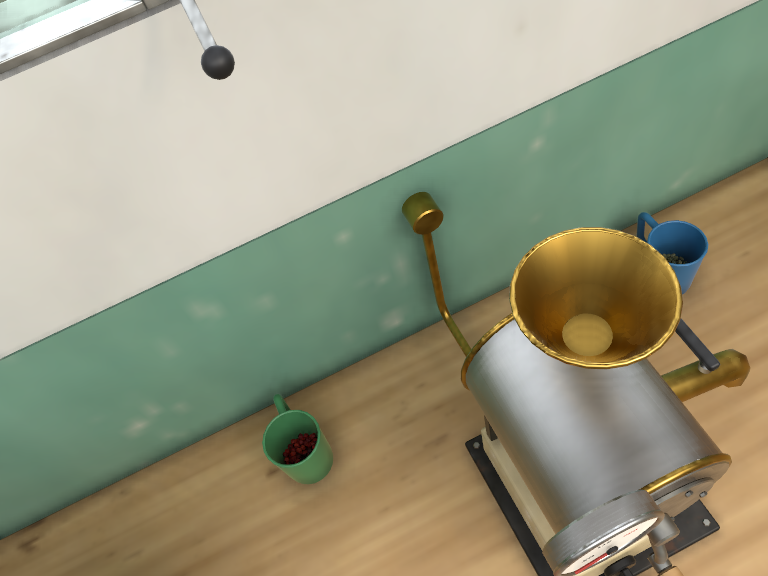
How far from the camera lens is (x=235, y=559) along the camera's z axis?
97.5cm

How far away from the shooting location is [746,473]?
36.00 inches

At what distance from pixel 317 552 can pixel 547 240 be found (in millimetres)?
591

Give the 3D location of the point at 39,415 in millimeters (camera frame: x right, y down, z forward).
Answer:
(-449, 166, 877)

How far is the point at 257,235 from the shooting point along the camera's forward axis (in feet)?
2.639

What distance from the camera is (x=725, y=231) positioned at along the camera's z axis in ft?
3.678

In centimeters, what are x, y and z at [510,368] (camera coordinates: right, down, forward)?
(12.9, 8.2, 68.8)

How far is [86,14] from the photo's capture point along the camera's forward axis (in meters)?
0.560

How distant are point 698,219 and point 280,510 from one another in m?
0.833

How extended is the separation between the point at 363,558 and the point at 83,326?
1.609 feet

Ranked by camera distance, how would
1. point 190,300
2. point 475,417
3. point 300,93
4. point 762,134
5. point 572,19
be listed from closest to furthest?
point 300,93 → point 572,19 → point 190,300 → point 475,417 → point 762,134

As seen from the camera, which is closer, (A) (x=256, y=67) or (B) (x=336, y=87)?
(A) (x=256, y=67)

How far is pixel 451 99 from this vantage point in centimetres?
77.3

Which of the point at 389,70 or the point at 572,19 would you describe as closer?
the point at 389,70

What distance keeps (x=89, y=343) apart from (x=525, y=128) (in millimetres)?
604

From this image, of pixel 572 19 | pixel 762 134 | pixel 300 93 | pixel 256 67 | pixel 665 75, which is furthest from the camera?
pixel 762 134

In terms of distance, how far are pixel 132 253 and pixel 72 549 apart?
0.557 m

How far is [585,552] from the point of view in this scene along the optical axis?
0.484m

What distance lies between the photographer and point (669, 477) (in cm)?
58.4

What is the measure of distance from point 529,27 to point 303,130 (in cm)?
27.5

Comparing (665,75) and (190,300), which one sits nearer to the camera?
(190,300)

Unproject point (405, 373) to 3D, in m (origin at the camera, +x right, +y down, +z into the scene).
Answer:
(0.035, 0.138, 1.086)

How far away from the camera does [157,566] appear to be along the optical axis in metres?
0.989
